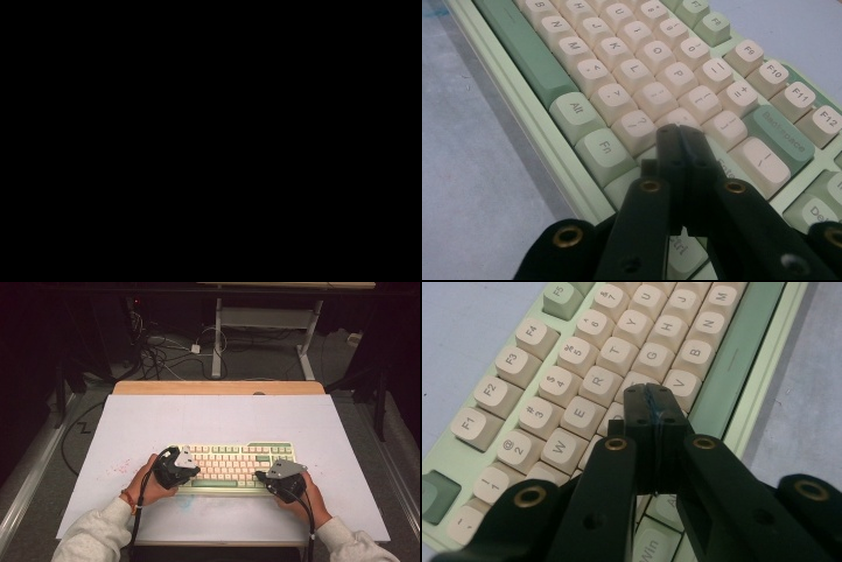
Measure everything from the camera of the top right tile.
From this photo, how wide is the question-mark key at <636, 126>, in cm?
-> 1.6cm
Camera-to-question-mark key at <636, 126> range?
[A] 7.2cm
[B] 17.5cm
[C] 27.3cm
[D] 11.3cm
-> [D]
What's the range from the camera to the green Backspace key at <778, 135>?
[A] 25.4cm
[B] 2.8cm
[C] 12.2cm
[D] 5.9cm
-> [C]
